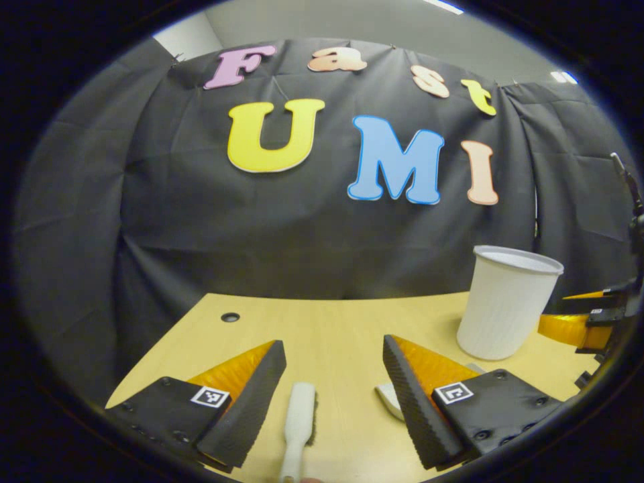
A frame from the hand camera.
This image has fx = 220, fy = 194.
**Question:** Depth estimate for the spot at pixel <274, 163>, please.
(A) 469 millimetres
(B) 732 millimetres
**Answer:** (A)

**Question:** Depth estimate for the spot at pixel <176, 281>, please.
(A) 517 millimetres
(B) 277 millimetres
(C) 964 millimetres
(D) 1800 millimetres
**Answer:** (A)

**Question:** Depth estimate for the spot at pixel <413, 250>, please.
(A) 891 millimetres
(B) 512 millimetres
**Answer:** (B)

**Question:** Depth estimate for the spot at pixel <407, 230>, please.
(A) 761 millimetres
(B) 505 millimetres
**Answer:** (B)

**Question:** Depth estimate for the spot at pixel <369, 262>, please.
(A) 254 millimetres
(B) 62 millimetres
(C) 517 millimetres
(D) 125 millimetres
**Answer:** (C)

**Question:** Depth estimate for the spot at pixel <394, 155>, please.
(A) 475 millimetres
(B) 934 millimetres
(C) 3616 millimetres
(D) 1838 millimetres
**Answer:** (A)

**Question:** Need depth of the spot at pixel <312, 91> from the camera.
(A) 441 millimetres
(B) 70 millimetres
(C) 129 millimetres
(D) 239 millimetres
**Answer:** (A)

**Question:** How far would I have to move to get from the spot at pixel <312, 91> to the spot at pixel <176, 281> in a straight line?
(A) 234 millimetres
(B) 722 millimetres
(C) 496 millimetres
(D) 340 millimetres
**Answer:** (B)

